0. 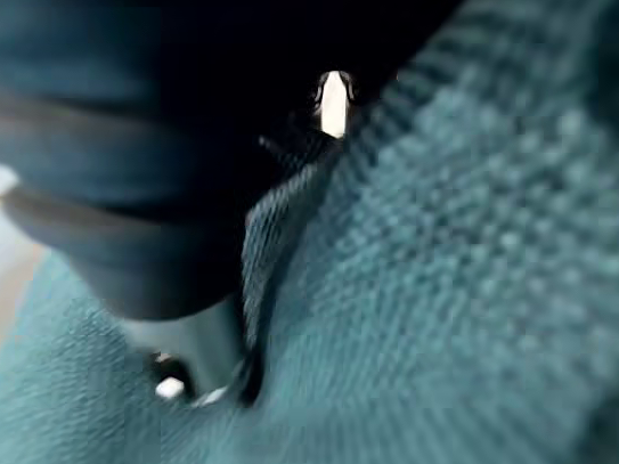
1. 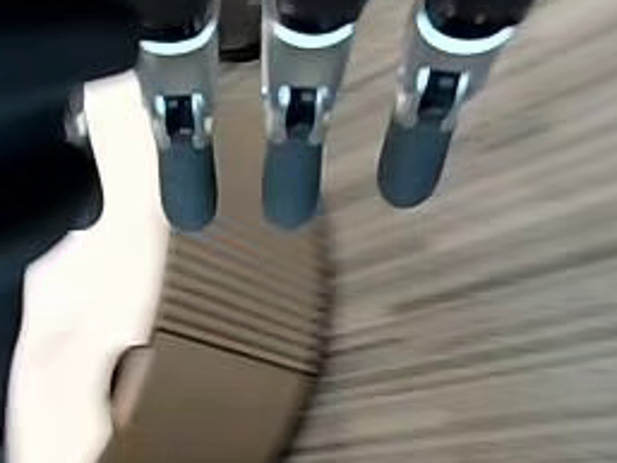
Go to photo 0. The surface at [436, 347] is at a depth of 6.2 cm.
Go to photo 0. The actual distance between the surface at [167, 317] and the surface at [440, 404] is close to 6.0 cm.
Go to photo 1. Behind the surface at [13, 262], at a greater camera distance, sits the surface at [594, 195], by 62.8 cm.
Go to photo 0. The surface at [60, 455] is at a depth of 9.6 cm.
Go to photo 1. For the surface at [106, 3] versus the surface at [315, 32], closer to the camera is the surface at [106, 3].
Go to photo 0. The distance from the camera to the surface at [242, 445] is 8.9 cm.
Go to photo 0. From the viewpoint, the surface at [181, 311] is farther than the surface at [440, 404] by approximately 2.2 cm.
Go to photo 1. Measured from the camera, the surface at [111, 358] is 63.9 cm away.
